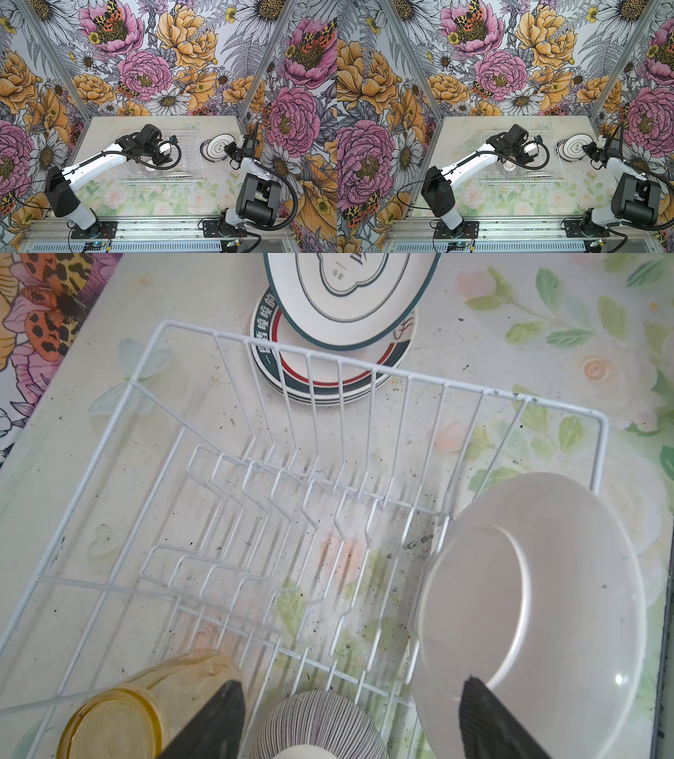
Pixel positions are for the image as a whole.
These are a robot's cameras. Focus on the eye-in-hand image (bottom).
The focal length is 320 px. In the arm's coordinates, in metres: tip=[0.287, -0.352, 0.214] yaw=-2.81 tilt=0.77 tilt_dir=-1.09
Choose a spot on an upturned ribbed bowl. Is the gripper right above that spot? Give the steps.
Upturned ribbed bowl: at (319, 730)
Spot straight below the gripper: (381, 648)
Offset right in the image ≈ -0.041 m
Offset up in the image ≈ -0.045 m
Image right, in the arm's axes = (cos(yaw), sin(yaw)) = (cos(-2.81), sin(-2.81)) = (-0.946, -0.326)
Image up, in the arm's axes = (-sin(yaw), cos(yaw)) = (0.326, -0.946)
Move = offset right × image right + offset up × image up = -0.041 × (-0.946, -0.326) + (-0.045) × (0.326, -0.946) = (0.024, 0.056) m
Target = tip + move = (0.287, -0.352) + (0.024, 0.056) = (0.311, -0.296) m
Length of the move = √(0.024² + 0.056²) = 0.061 m
Lined up (within 0.02 m)? 0.061 ≥ 0.02, so no
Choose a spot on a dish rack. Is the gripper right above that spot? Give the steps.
Dish rack: at (286, 503)
Spot straight below the gripper: (381, 648)
Offset right in the image ≈ -0.093 m
Offset up in the image ≈ 0.132 m
Image right, in the arm's axes = (cos(yaw), sin(yaw)) = (cos(-2.81), sin(-2.81)) = (-0.946, -0.326)
Image up, in the arm's axes = (-sin(yaw), cos(yaw)) = (0.326, -0.946)
Move = offset right × image right + offset up × image up = -0.093 × (-0.946, -0.326) + 0.132 × (0.326, -0.946) = (0.131, -0.095) m
Target = tip + move = (0.287, -0.352) + (0.131, -0.095) = (0.418, -0.447) m
Length of the move = √(0.131² + (-0.095)²) = 0.162 m
Lined up (within 0.02 m)? 0.162 ≥ 0.02, so no
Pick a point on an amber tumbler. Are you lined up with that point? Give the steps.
Amber tumbler: at (119, 730)
Spot straight below the gripper: (381, 648)
Offset right in the image ≈ -0.145 m
Offset up in the image ≈ -0.034 m
Image right, in the arm's axes = (cos(yaw), sin(yaw)) = (cos(-2.81), sin(-2.81)) = (-0.946, -0.326)
Image up, in the arm's axes = (-sin(yaw), cos(yaw)) = (0.326, -0.946)
Move = offset right × image right + offset up × image up = -0.145 × (-0.946, -0.326) + (-0.034) × (0.326, -0.946) = (0.126, 0.079) m
Target = tip + move = (0.287, -0.352) + (0.126, 0.079) = (0.413, -0.273) m
Length of the move = √(0.126² + 0.079²) = 0.149 m
Lined up (within 0.02 m)? 0.149 ≥ 0.02, so no
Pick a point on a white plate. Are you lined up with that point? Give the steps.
White plate: at (539, 619)
Spot straight below the gripper: (381, 648)
Offset right in the image ≈ 0.081 m
Offset up in the image ≈ 0.022 m
Image right, in the arm's axes = (cos(yaw), sin(yaw)) = (cos(-2.81), sin(-2.81)) = (-0.946, -0.326)
Image up, in the arm's axes = (-sin(yaw), cos(yaw)) = (0.326, -0.946)
Move = offset right × image right + offset up × image up = 0.081 × (-0.946, -0.326) + 0.022 × (0.326, -0.946) = (-0.069, -0.047) m
Target = tip + move = (0.287, -0.352) + (-0.069, -0.047) = (0.218, -0.399) m
Length of the move = √((-0.069)² + (-0.047)²) = 0.083 m
Lined up (within 0.02 m)? 0.083 ≥ 0.02, so no
